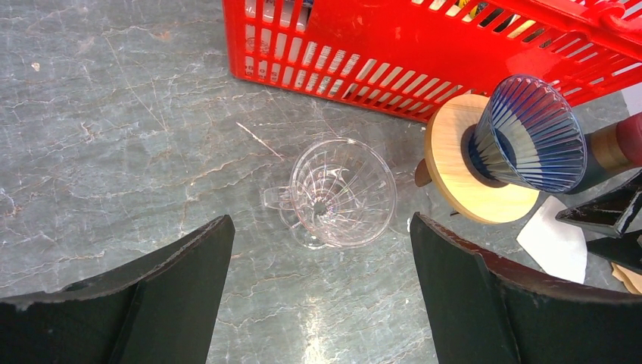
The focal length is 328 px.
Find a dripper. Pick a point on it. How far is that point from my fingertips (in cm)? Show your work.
Where the fingertips would meet: pixel (322, 223), depth ~ 14.9 cm
Dripper: pixel (341, 194), depth ~ 36.6 cm
Ahead = object depth - fingertip depth = 36.6 - 14.9 = 21.7 cm
Right of the fingertips ~ 1.8 cm
Down from the fingertips ~ -0.6 cm
Straight-line distance = sqrt(ahead**2 + right**2 + down**2) = sqrt(21.7**2 + 1.8**2 + (-0.6)**2) = 21.8 cm
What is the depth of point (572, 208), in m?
0.434
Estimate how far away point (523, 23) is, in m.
0.255
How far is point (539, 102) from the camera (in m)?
0.268
